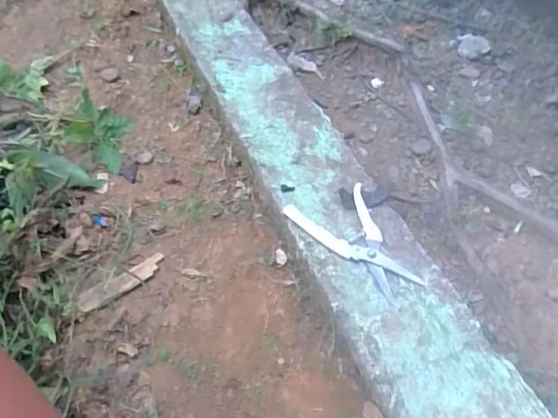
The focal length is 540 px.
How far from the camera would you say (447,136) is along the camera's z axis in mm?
1487

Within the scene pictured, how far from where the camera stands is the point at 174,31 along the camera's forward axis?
1.016 meters

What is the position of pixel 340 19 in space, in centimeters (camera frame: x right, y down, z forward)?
(20.3, -62.3, 178.1)

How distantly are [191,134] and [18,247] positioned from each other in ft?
1.043

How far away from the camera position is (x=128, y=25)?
1.061 metres

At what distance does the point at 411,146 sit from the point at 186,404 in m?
1.069

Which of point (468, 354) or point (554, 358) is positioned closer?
point (468, 354)

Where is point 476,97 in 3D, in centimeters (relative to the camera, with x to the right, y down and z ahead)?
(59.7, -33.8, 164.0)

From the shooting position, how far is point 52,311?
596 millimetres

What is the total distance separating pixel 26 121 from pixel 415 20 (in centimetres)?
146.9

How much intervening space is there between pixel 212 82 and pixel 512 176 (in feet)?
2.928

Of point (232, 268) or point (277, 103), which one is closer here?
point (232, 268)

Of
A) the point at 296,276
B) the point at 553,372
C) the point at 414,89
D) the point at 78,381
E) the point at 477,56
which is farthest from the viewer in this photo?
the point at 477,56

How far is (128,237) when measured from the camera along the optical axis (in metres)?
0.706

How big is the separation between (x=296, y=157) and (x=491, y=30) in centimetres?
142.2

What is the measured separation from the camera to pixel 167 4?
104.8 cm

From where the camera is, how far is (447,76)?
1.721 m

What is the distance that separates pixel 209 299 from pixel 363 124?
99.8 centimetres

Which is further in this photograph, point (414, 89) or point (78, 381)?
point (414, 89)

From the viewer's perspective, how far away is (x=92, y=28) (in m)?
1.051

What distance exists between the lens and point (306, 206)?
2.304ft

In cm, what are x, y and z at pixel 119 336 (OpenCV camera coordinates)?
(-17.8, 14.2, 60.4)

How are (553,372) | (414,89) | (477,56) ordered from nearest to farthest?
(553,372), (414,89), (477,56)
